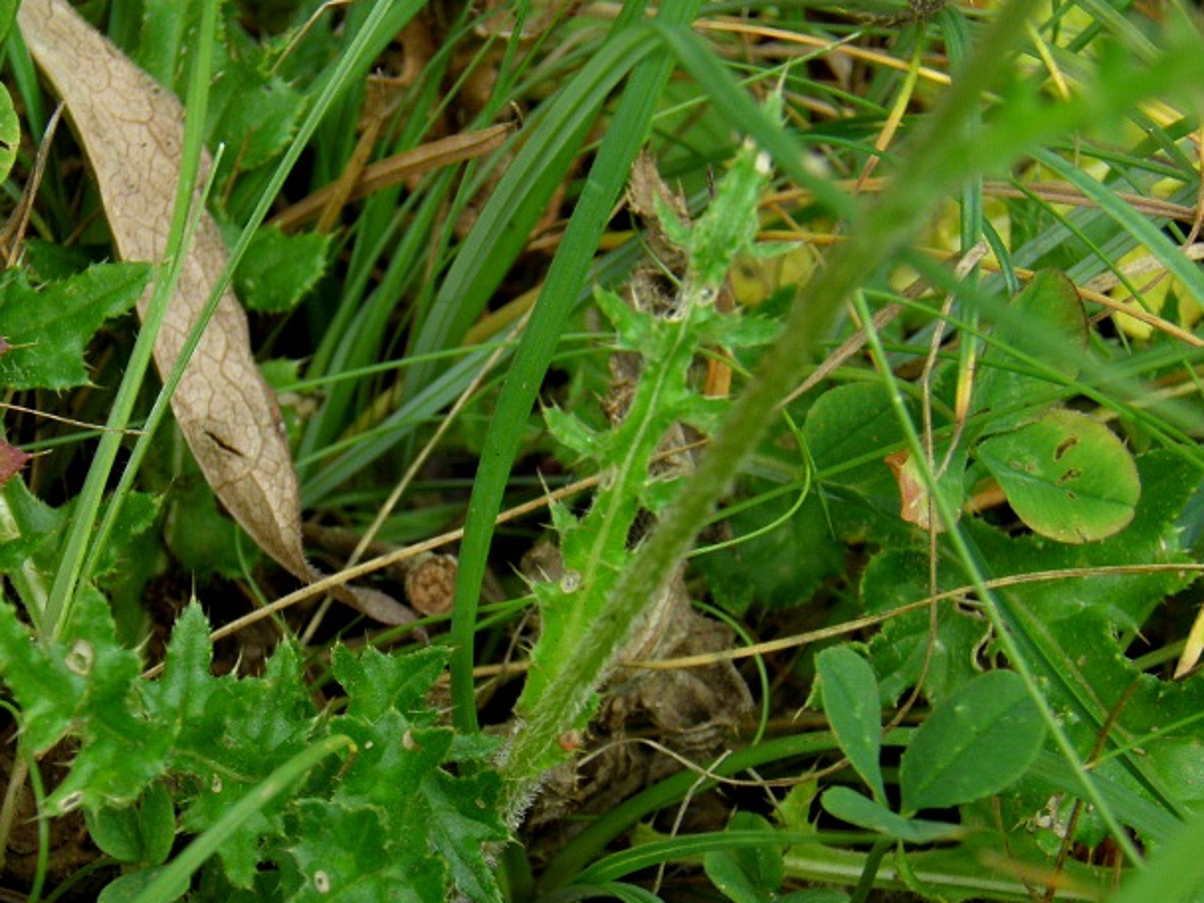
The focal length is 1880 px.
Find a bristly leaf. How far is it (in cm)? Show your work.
Location: (644, 430)
Opposite edges: (519, 793), (751, 157)
Apparent span = sqrt((751 - 519)**2 + (793 - 157)**2) = 677 px
Real span ~ 6.6 cm
Distance = focal length * real span / apparent span = 1880 * 6.6 / 677 = 18.3 cm
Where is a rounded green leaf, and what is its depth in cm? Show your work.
Location: (1066, 476)
Opposite edges: (987, 440), (1133, 509)
Apparent span = sqrt((1133 - 987)**2 + (509 - 440)**2) = 161 px
Real span ~ 1.8 cm
Distance = focal length * real span / apparent span = 1880 * 1.8 / 161 = 21.0 cm
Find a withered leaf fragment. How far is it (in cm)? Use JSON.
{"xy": [141, 234], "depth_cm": 21.9}
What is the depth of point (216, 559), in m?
0.222
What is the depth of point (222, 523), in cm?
22.2
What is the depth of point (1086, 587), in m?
0.213
